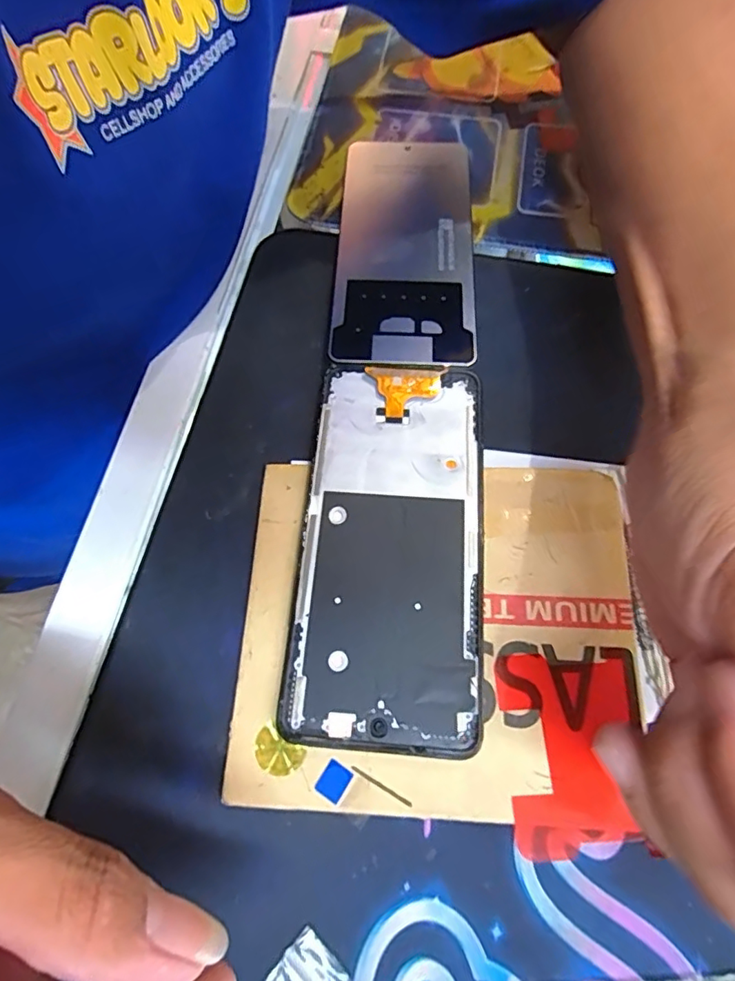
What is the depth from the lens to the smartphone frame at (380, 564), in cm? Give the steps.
Edges: (360, 370), (351, 748)
Actual size parallel to the image plane: about 16.1 cm
Size in the image = sqrt((360 - 351)^2 + (748 - 370)^2) = 378 px
Focal length: about 540 px
Distance from the camera = focal length * actual size / size in the image = 540 * 16.1 / 378 = 23.0 cm
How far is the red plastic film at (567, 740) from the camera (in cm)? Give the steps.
Edges: (543, 645), (570, 858)
Actual size parallel to the image plane: about 8.0 cm
Size in the image = sqrt((570 - 543)^2 + (858 - 645)^2) = 215 px
Distance from the camera = focal length * actual size / size in the image = 540 * 8.0 / 215 = 20.1 cm
